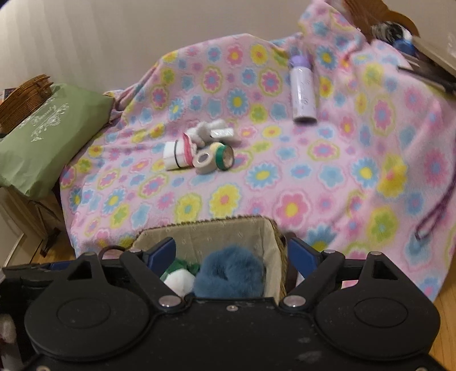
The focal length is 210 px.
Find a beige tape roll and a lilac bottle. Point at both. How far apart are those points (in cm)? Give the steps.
Beige tape roll: at (205, 164), depth ≈ 42.3 cm
Lilac bottle: at (303, 98), depth ≈ 48.3 cm
Gap across the image ≈ 29.1 cm
Depth gap = 48.3 − 42.3 = 6.0 cm
Total distance = √(gap across the image² + depth gap²) = √(29.1² + 6.0²) = 29.7 cm
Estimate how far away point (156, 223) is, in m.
0.361
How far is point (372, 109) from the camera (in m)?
0.304
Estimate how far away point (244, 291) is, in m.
0.260
